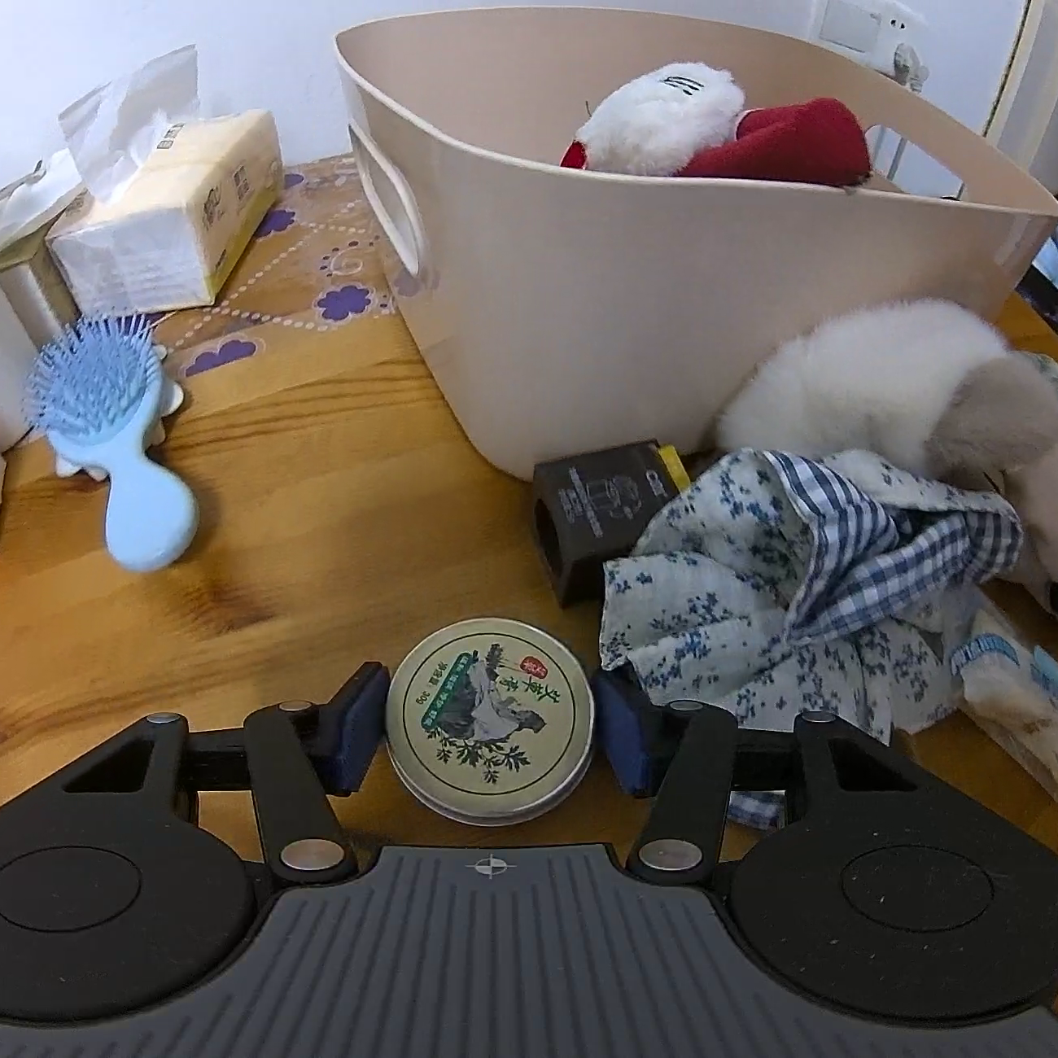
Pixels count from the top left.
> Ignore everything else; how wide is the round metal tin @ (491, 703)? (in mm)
44
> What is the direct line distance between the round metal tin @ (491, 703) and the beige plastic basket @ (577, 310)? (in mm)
86
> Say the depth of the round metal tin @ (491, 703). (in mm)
125
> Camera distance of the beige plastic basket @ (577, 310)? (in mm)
125
